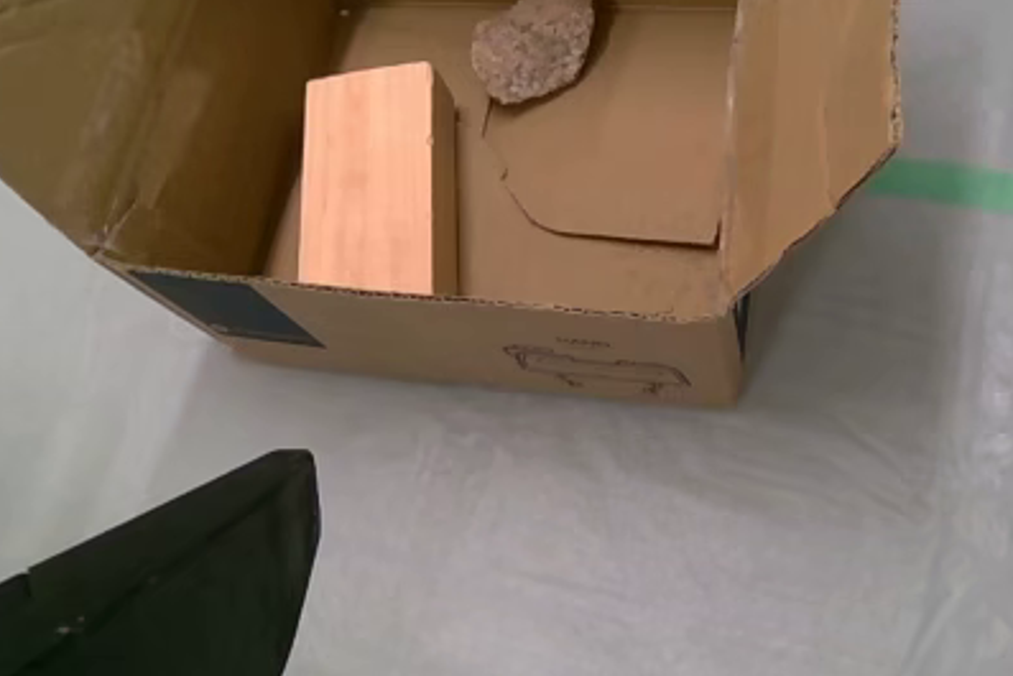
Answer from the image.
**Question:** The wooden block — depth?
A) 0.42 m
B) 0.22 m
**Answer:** A

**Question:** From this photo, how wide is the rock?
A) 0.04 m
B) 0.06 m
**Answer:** B

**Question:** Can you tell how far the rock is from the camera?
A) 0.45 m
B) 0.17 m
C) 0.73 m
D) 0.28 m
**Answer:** A

